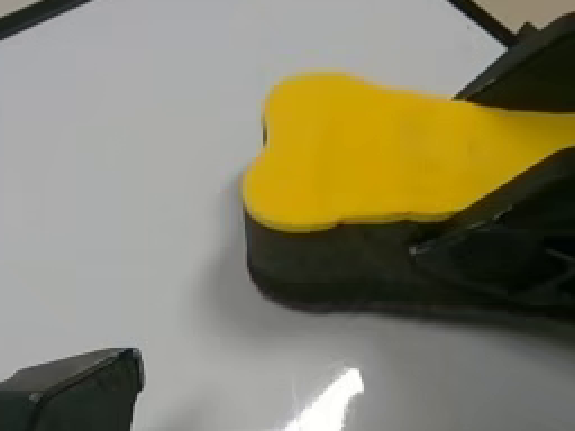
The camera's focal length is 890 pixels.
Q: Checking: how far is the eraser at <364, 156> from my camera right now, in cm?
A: 14.3 centimeters
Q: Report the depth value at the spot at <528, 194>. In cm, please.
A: 11.9 centimeters
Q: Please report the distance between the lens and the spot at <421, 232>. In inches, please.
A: 5.3 inches
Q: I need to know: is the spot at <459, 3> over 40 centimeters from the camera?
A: No
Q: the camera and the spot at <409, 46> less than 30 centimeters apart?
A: Yes
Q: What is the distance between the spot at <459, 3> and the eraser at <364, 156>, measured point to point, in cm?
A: 8.3 centimeters
